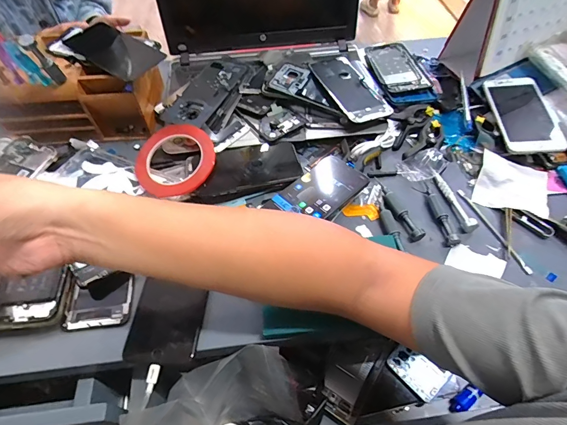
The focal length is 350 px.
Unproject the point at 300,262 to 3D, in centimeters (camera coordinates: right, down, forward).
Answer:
(1.5, 4.4, 31.1)

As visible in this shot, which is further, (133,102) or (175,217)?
(133,102)

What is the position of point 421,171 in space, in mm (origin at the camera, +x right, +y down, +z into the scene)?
(195, -58, 500)

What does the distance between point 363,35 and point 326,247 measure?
2.238m

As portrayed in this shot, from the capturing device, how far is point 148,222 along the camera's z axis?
290 mm

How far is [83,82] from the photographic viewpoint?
0.502 meters

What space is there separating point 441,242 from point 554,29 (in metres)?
0.411

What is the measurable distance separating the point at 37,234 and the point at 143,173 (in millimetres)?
232

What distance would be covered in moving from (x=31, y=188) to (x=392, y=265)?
11.80 inches

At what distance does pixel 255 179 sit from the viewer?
48.5cm

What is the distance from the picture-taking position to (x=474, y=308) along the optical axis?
0.260 meters

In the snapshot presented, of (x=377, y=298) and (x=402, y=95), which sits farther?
(x=402, y=95)

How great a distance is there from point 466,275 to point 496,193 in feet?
0.755

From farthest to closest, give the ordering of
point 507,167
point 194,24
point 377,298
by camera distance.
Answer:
point 194,24, point 507,167, point 377,298

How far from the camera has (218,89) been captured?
55.0cm

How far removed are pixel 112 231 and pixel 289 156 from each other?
284 millimetres

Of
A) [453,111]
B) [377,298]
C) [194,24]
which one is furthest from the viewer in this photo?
[194,24]

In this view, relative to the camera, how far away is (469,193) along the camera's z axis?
483 millimetres

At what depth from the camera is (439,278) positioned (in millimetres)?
289

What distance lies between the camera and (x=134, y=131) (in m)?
0.561

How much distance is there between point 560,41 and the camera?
551 mm

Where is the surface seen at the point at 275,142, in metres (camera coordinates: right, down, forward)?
(-0.012, -0.102, 0.518)

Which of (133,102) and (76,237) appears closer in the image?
(76,237)
